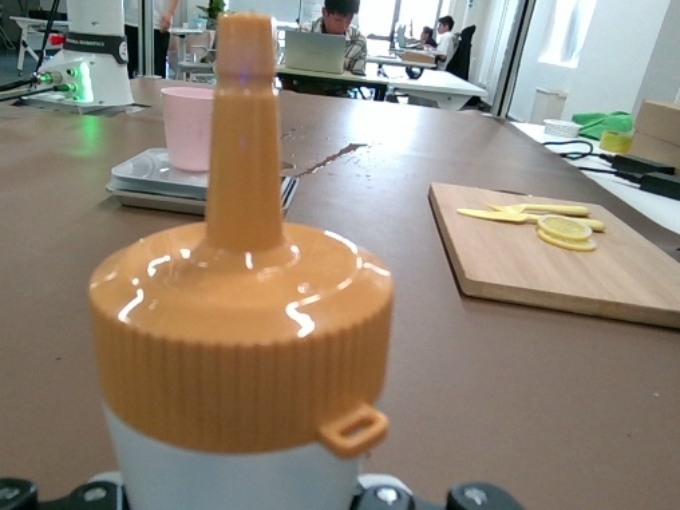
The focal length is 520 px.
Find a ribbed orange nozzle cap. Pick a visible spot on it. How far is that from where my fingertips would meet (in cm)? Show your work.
Where the fingertips would meet: at (257, 450), depth ~ 16.4 cm
Ribbed orange nozzle cap: at (241, 323), depth ~ 7.2 cm
Ahead = object depth - fingertip depth = 7.2 - 16.4 = -9.2 cm
Right of the fingertips ~ 0.4 cm
Down from the fingertips ~ -5.1 cm
Straight-line distance = sqrt(ahead**2 + right**2 + down**2) = sqrt((-9.2)**2 + 0.4**2 + (-5.1)**2) = 10.5 cm
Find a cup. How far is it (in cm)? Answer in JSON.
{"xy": [188, 106], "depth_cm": 54.6}
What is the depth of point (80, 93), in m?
1.064
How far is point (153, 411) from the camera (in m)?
0.077
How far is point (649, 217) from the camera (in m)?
0.740
